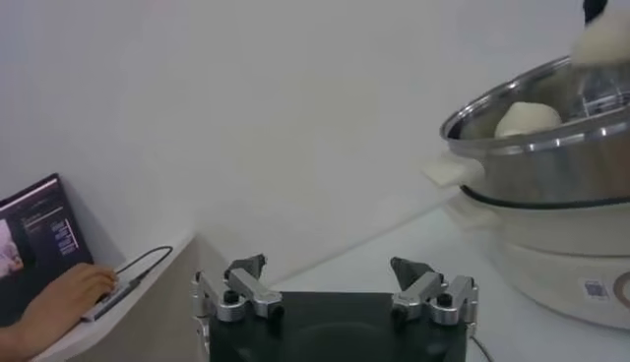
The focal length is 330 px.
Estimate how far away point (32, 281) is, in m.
0.70
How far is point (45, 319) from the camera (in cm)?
44.4
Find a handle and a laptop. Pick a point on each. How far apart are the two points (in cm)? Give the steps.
Handle: at (454, 170), depth: about 35.5 cm
Laptop: at (42, 243), depth: about 70.6 cm
Difference across the image: about 76.8 cm
Depth difference = 70.6 - 35.5 = 35.1 cm
Straight-line distance = sqrt(difference across the image^2 + depth difference^2) = sqrt(76.8^2 + 35.1^2) = 84.4 cm
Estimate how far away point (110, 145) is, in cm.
69.5
